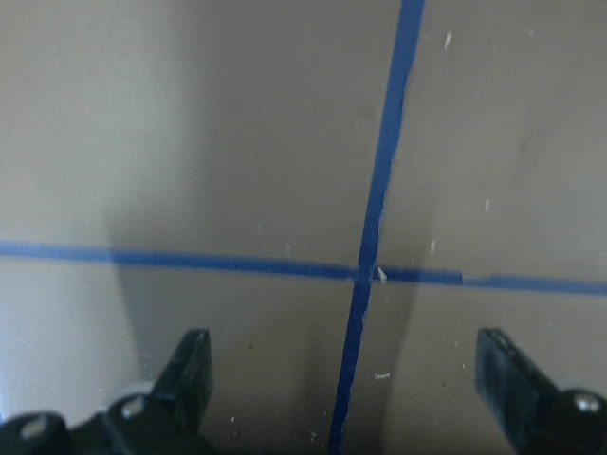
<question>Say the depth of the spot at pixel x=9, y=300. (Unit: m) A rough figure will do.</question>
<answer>0.26 metres</answer>
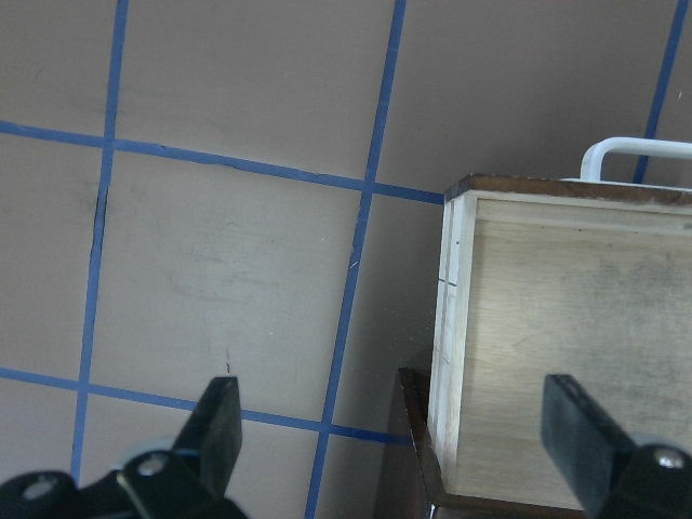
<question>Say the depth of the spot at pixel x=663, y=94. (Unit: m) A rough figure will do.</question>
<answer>0.45 metres</answer>
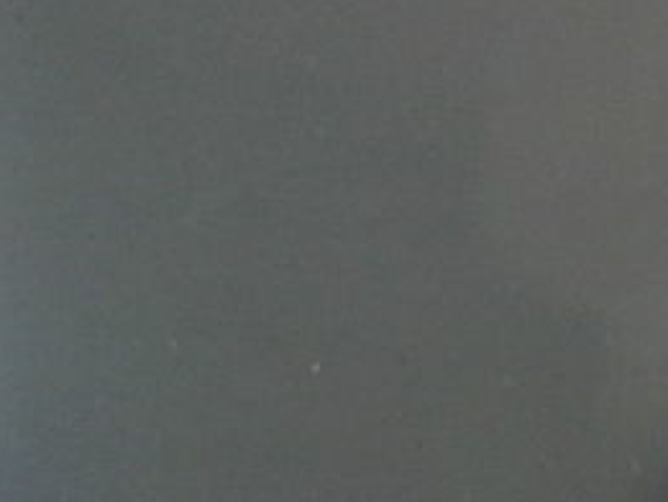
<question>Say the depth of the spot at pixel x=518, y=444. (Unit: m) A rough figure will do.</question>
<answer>0.18 metres</answer>
